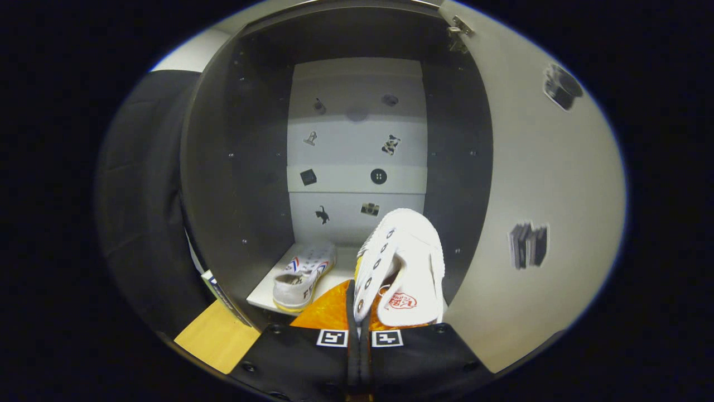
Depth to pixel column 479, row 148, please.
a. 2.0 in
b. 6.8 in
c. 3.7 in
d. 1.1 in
b
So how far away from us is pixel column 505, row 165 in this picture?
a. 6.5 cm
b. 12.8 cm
b
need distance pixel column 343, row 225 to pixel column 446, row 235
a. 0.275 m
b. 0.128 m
a
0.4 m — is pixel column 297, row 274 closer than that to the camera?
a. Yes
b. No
a
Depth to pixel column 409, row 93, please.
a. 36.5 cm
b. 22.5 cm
a
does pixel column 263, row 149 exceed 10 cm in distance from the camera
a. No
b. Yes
b
